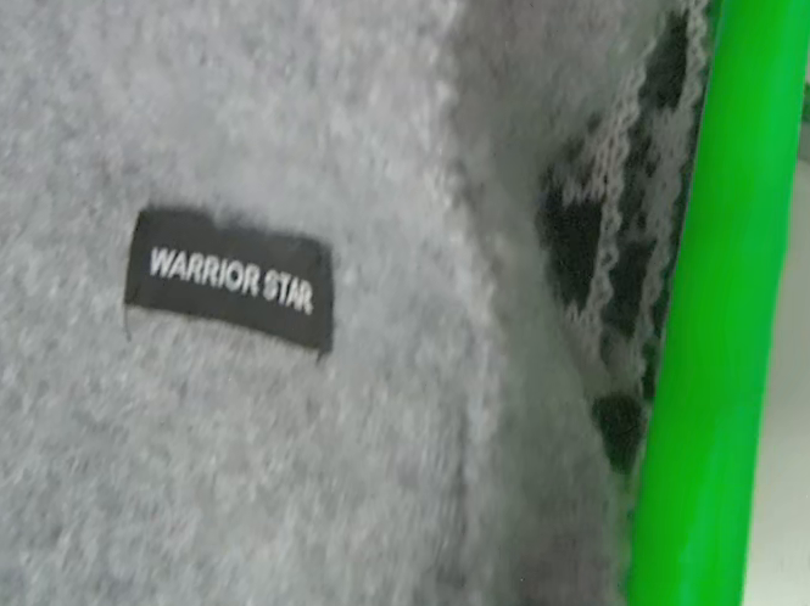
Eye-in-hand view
Tell me the distance from the viewpoint to the black label.
Answer:
0.142 m
The black label — how wide is it in reality?
Answer:
0.016 m
